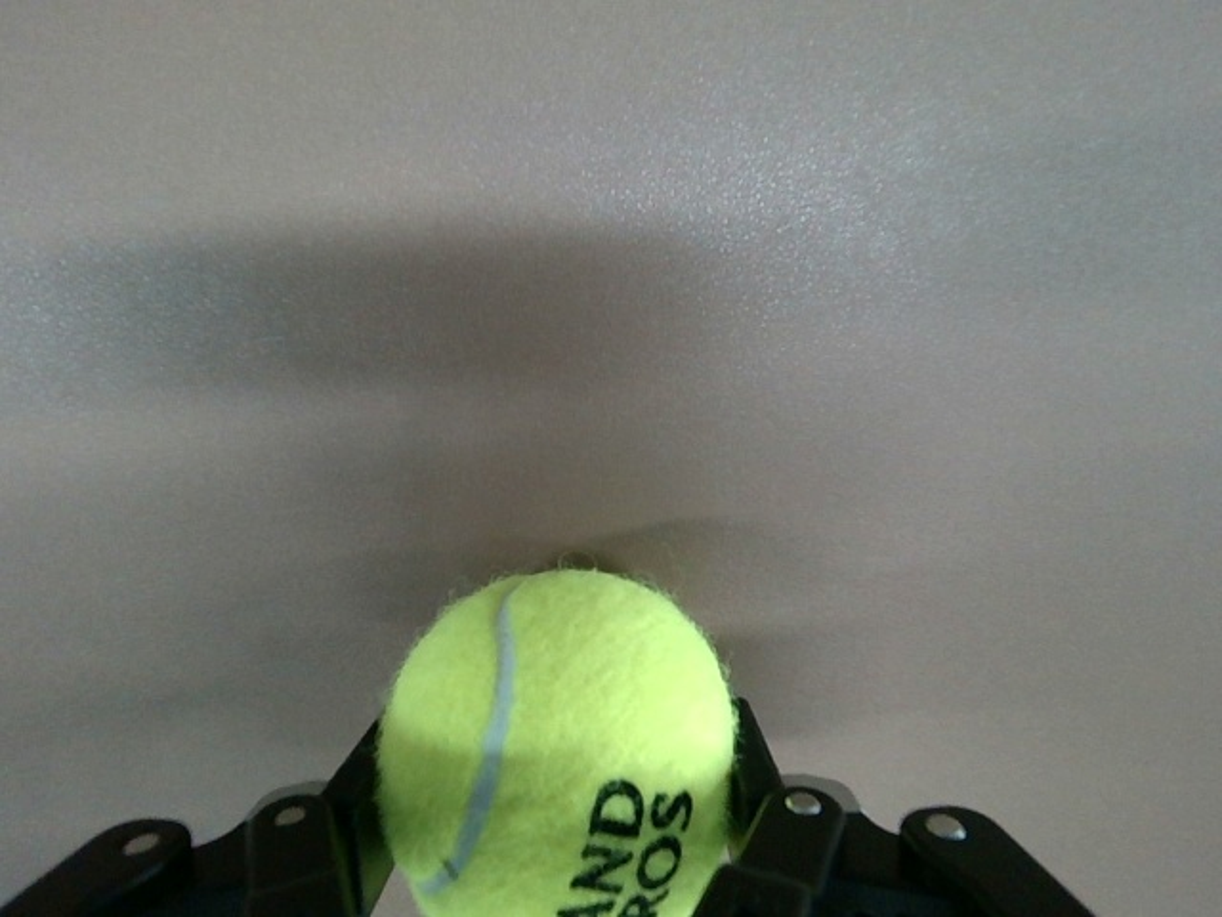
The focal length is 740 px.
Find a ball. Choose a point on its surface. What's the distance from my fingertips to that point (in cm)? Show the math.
Where the fingertips would meet: at (566, 730), depth: about 16.4 cm
Ball: at (558, 730), depth: about 11.0 cm
Ahead = object depth - fingertip depth = 11.0 - 16.4 = -5.4 cm
Right of the fingertips: about 0.2 cm
Down from the fingertips: about -2.0 cm
Total distance = sqrt(ahead^2 + right^2 + down^2) = sqrt((-5.4)^2 + 0.2^2 + (-2.0)^2) = 5.8 cm
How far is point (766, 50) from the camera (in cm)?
13.9
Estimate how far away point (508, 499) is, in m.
0.160
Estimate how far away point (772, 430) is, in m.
0.157
